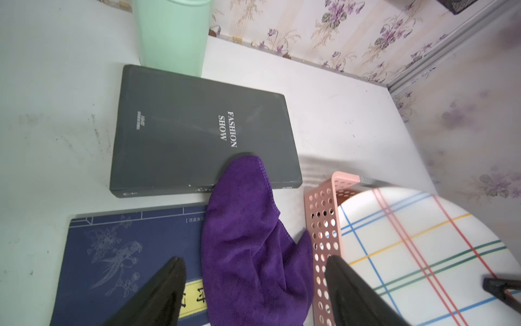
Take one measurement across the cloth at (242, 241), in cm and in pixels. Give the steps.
Real size ≈ 17.2 cm
Edge pixels: (200, 243), (310, 239)
Size in the image = √((310 − 200)² + (243 − 239)²) = 110 px
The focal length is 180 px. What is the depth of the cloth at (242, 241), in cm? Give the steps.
Distance = focal length × real size ÷ size in the image = 180 × 17.2 ÷ 110 = 28.1 cm
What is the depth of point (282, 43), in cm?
51.0
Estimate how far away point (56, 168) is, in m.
0.22
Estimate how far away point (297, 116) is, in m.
0.43
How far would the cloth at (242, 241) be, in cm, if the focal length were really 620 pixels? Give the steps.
Distance = focal length × real size ÷ size in the image = 620 × 17.2 ÷ 110 = 96.9 cm
